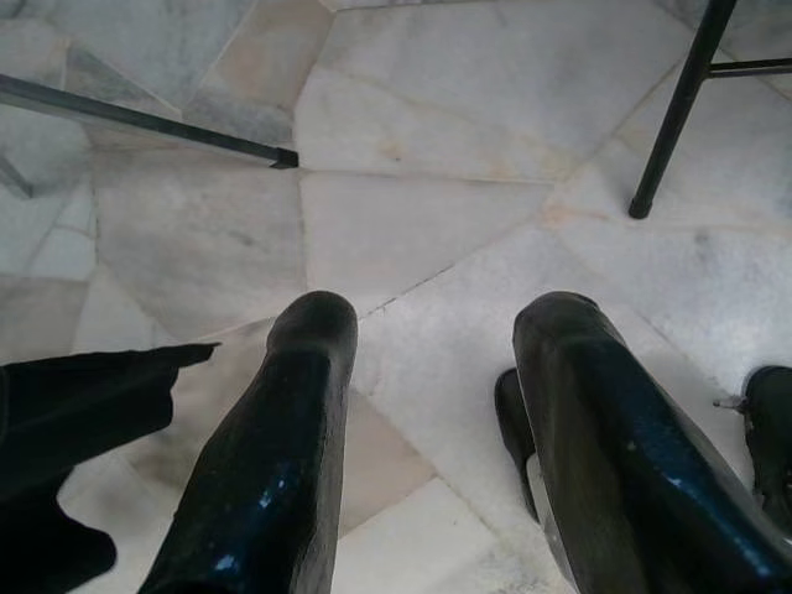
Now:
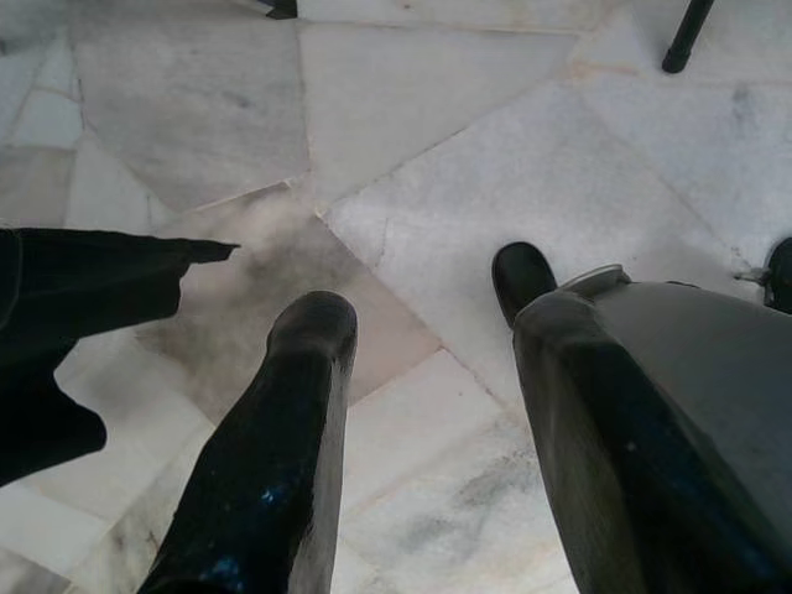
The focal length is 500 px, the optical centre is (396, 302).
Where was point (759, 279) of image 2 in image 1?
[737, 406]
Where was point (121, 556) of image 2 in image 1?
out of view
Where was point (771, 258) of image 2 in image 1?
[747, 386]
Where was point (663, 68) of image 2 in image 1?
[630, 214]
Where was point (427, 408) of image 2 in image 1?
[422, 539]
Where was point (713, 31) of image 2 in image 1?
[671, 183]
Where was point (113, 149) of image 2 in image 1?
[123, 281]
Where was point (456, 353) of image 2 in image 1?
[449, 481]
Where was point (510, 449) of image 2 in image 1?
[506, 582]
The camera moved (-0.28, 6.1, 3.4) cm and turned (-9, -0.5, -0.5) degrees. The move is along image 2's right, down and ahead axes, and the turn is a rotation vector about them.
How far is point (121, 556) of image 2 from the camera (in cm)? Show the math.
Same point in image 1: out of view, so can't triangulate
Estimated depth ≈ 73.0 cm
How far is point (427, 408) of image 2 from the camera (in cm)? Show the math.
Same point in image 1: (422, 539)
Lens distortion: small
With the camera's turn undone = (422, 539) rotated by (9, 0.5, 0.5) degrees = (423, 449)
Shift in y = 449 - 408 = 41 px
Pixels from centre = 449 - 302 = 147 px
Depth = (focal length * move down - pixels from centre * move ahead) / shift = (500 * 6.1 - 147 * 3.4) / 41 = (3050 - 499.8) / 41 = 2550.2 / 41 = 62.2 cm
